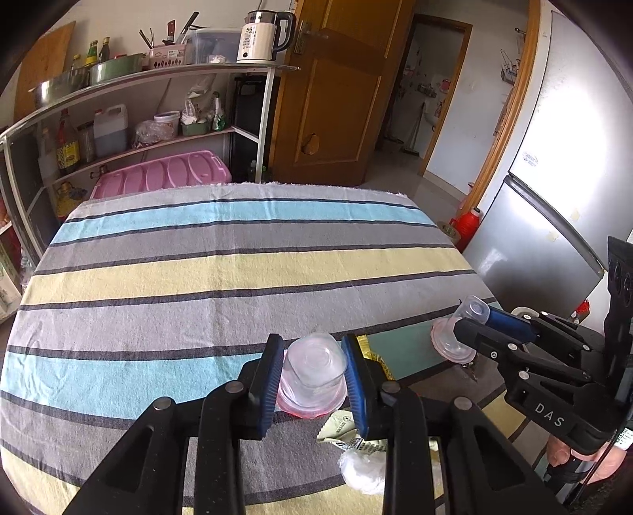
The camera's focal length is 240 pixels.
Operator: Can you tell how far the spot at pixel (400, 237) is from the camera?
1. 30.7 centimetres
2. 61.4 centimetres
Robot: 1.
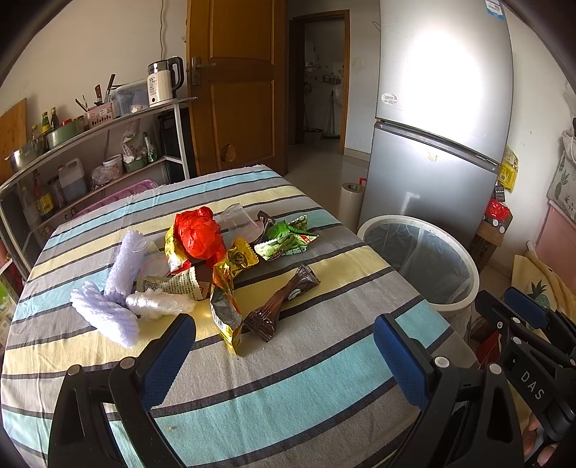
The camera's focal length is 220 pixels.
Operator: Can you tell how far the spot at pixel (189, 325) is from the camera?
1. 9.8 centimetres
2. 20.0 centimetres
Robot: 1.
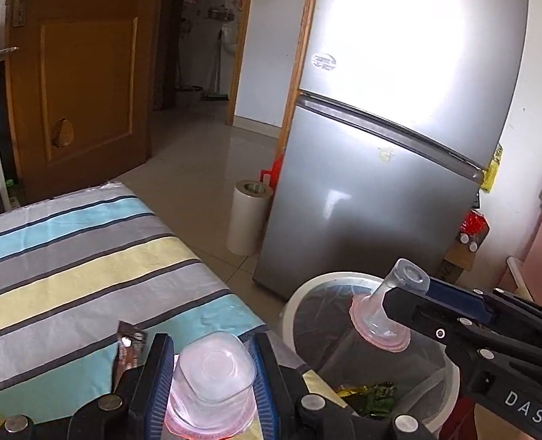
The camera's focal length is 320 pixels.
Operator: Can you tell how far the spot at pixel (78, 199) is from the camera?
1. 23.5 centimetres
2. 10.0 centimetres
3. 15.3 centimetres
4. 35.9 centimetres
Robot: 4.
